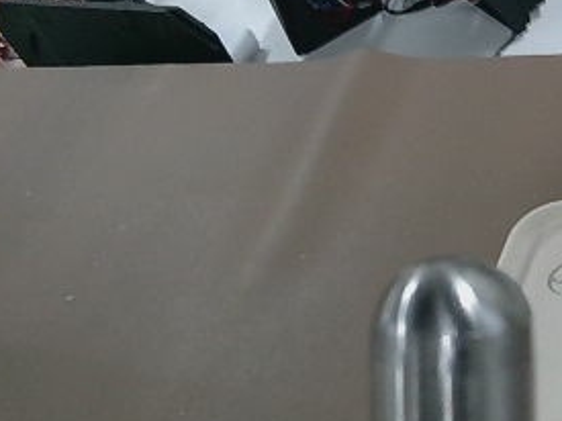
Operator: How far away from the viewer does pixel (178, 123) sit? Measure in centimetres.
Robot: About 86.7 cm from the camera.
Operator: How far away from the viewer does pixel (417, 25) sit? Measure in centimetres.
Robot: About 100.1 cm from the camera.
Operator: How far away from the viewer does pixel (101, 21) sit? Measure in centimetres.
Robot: About 102.8 cm from the camera.
